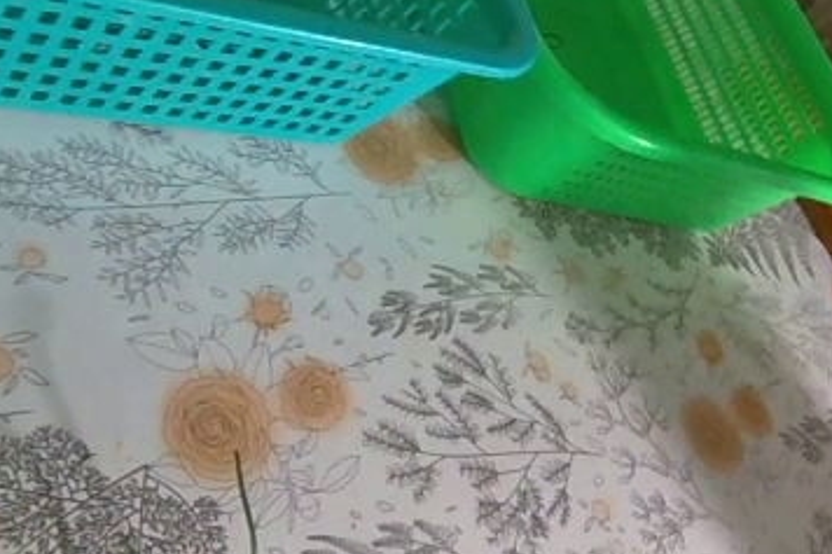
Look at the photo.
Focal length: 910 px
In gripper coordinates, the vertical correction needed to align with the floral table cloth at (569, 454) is 8.5 inches down.
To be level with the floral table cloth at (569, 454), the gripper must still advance 9.2 inches.
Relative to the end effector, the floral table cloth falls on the right.
